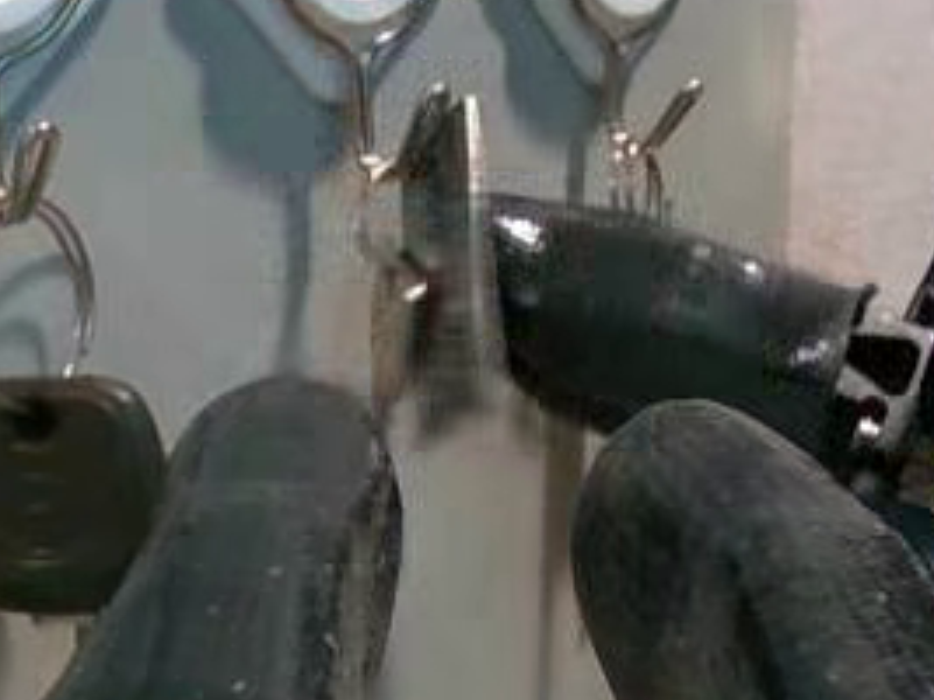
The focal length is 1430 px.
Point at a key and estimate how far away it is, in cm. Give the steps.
Pixel: (47, 463)
Opposite edges: (47, 379), (47, 614)
Apparent span = 614 - 379 = 235 px
Real span ≈ 3.1 cm
Distance = focal length · real span / apparent span = 1430 · 3.1 / 235 = 18.9 cm
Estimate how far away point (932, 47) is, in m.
0.351
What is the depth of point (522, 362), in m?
0.214
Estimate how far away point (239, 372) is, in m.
0.223
